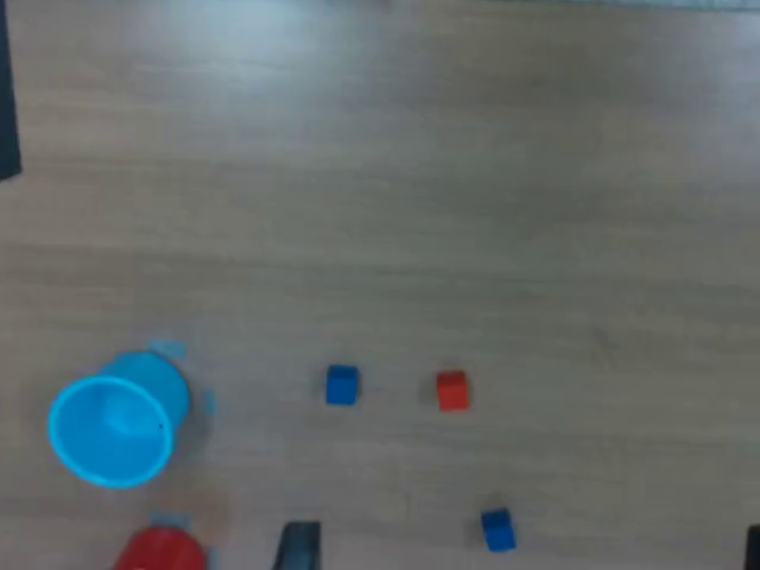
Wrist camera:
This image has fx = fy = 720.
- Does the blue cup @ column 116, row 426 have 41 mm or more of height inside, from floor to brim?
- yes
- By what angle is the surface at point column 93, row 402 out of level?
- about 78 deg
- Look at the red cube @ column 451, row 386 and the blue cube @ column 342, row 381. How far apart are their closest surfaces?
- about 67 mm
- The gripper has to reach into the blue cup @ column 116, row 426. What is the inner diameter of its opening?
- about 90 mm
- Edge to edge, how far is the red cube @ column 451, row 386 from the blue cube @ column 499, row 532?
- about 120 mm
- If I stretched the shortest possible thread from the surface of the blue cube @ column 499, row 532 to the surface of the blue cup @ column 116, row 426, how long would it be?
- about 278 mm
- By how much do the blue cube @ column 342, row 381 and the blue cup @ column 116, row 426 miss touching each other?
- about 116 mm
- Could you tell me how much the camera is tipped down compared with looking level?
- about 72 deg
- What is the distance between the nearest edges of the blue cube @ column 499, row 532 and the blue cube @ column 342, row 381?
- about 168 mm
